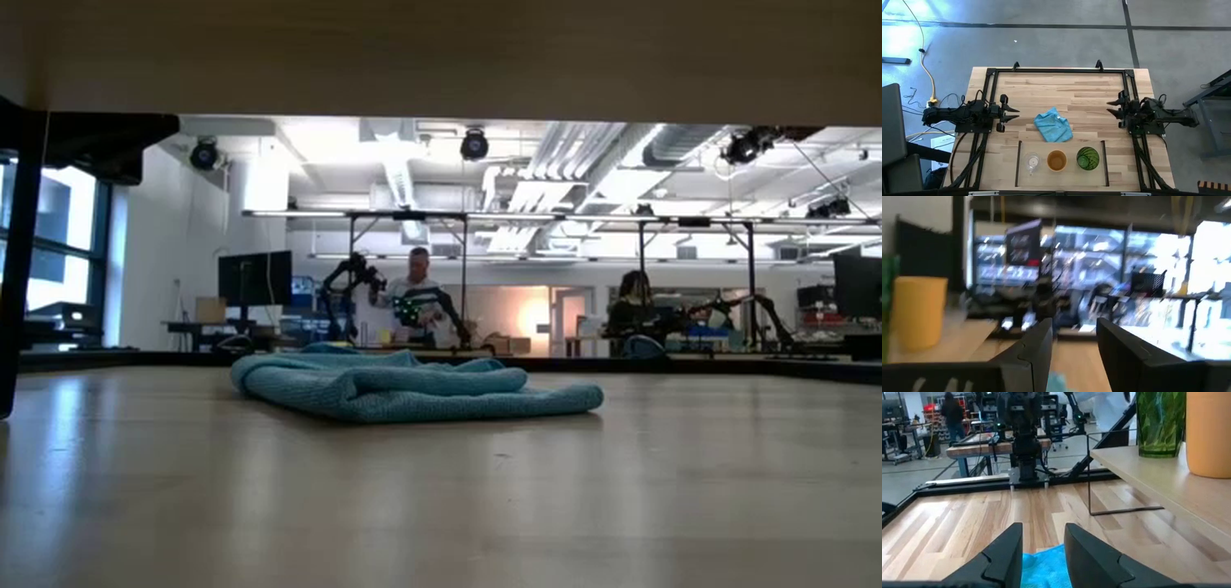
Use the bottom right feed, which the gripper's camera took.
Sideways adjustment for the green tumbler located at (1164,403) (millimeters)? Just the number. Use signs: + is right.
200
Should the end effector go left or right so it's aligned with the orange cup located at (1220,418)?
right
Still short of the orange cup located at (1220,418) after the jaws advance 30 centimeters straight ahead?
nope
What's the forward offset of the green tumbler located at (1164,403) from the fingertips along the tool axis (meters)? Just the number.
0.291
